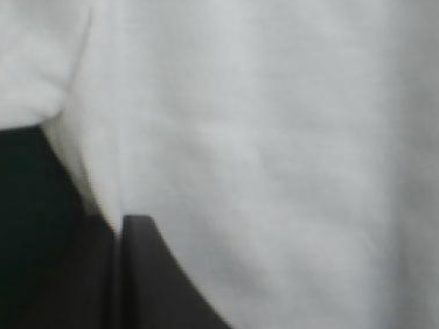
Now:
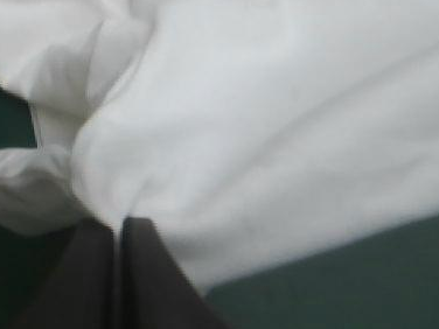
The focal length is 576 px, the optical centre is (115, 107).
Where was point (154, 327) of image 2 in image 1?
on the gripper
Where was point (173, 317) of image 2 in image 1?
on the gripper
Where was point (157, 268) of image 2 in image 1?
on the gripper
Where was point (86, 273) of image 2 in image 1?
on the gripper
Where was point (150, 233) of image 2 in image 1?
on the gripper
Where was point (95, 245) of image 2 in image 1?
on the gripper
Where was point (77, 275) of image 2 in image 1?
on the gripper
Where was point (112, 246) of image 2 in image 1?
on the gripper
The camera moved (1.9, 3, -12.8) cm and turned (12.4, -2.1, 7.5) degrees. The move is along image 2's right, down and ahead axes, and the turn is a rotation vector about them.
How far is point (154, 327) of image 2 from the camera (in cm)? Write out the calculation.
In image 1: it moves with the camera, so can't triangulate
Estimated depth ≈ 7.7 cm
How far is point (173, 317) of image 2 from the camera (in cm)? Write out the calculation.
In image 1: it moves with the camera, so can't triangulate
Estimated depth ≈ 7.9 cm
